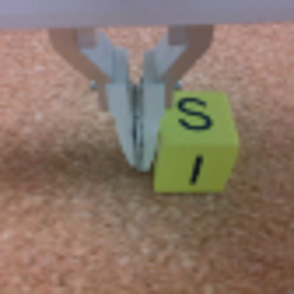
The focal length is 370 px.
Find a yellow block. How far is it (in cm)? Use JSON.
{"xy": [201, 145], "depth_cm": 16.2}
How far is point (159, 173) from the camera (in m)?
0.18
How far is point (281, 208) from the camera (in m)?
0.17
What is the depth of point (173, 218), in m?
0.17
